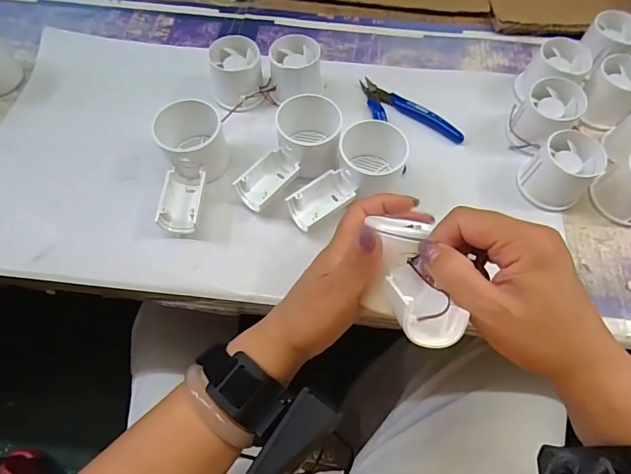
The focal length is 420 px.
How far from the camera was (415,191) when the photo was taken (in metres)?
0.40

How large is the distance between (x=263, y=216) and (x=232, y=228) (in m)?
0.03

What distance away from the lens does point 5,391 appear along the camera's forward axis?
44.72 inches

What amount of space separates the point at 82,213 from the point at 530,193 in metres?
0.42

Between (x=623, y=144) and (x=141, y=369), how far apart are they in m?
0.59

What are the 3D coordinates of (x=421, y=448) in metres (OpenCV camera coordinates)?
(0.112, 0.224, 0.442)

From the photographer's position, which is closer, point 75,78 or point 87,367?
point 75,78

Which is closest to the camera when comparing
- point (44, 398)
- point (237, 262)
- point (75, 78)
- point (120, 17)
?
point (237, 262)

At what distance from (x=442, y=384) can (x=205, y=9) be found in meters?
0.53

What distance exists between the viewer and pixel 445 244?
0.791 ft

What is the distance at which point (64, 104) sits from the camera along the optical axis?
0.45 metres

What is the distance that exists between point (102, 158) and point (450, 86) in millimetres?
374

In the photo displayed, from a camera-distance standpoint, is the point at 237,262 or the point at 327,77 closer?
the point at 237,262

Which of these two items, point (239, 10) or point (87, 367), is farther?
point (87, 367)

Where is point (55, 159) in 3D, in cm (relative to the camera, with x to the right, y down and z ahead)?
(-25.8, -7.7, 41.5)

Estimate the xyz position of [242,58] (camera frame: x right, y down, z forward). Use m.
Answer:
(-0.075, -0.184, 0.432)

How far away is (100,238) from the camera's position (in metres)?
0.38

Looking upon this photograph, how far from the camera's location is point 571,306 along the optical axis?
0.21 metres

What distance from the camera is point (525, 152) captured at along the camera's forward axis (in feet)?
1.37

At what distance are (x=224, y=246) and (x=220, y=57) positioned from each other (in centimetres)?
20.0

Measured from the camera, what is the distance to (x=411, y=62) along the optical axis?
0.48 metres

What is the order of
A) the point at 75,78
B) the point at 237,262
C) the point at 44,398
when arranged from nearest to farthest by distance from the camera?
the point at 237,262
the point at 75,78
the point at 44,398

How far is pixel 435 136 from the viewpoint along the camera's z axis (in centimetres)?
42.5
